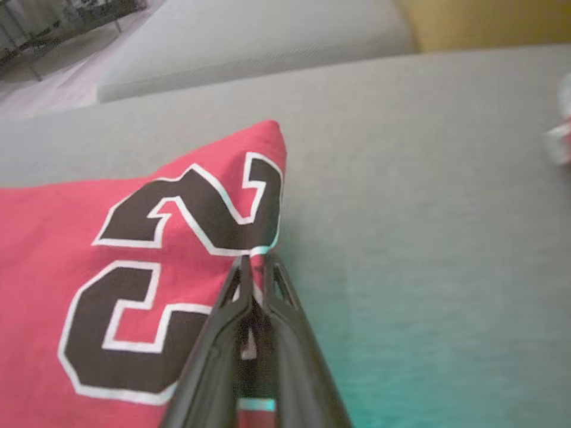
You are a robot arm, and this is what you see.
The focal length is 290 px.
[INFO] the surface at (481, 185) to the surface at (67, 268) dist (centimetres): 21
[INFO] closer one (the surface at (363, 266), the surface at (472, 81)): surface at (363, 266)
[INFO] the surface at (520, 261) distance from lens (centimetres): 13
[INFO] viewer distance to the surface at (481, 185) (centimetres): 16
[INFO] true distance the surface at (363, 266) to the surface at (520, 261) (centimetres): 6
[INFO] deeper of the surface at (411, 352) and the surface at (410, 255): surface at (410, 255)
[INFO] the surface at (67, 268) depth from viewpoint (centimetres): 13
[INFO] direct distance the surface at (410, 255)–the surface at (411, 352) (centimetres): 4
